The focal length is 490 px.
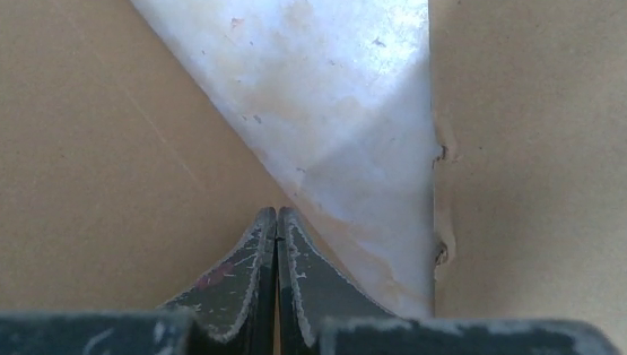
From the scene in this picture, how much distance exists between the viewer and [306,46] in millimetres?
141

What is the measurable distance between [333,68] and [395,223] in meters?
0.053

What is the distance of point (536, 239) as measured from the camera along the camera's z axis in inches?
5.46

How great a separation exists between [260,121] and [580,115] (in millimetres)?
92

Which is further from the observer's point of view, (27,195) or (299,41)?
(299,41)

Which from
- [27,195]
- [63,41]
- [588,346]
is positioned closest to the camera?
[588,346]

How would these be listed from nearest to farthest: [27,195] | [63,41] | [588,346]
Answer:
[588,346] < [27,195] < [63,41]

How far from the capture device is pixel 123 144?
13.7cm

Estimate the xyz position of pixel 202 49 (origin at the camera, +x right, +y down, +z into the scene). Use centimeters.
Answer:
(-3.6, -4.2, 15.6)

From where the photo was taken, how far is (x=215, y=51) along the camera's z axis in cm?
15.5

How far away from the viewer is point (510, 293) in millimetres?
150

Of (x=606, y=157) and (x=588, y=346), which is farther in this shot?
(x=606, y=157)

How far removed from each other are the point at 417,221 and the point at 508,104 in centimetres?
4.6

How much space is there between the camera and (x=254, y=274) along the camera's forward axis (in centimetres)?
9.4

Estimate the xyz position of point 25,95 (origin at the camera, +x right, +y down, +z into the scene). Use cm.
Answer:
(-7.6, -2.1, 12.3)

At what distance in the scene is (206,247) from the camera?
140 mm

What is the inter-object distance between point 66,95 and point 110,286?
2.14 inches

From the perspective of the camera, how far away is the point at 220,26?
0.492 feet

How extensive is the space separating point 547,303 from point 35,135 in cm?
14.9

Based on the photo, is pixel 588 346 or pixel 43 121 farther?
pixel 43 121

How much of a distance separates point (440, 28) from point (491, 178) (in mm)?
43

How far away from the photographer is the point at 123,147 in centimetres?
13.6

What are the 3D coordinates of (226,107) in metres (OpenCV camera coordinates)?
(-0.030, -0.024, 0.164)
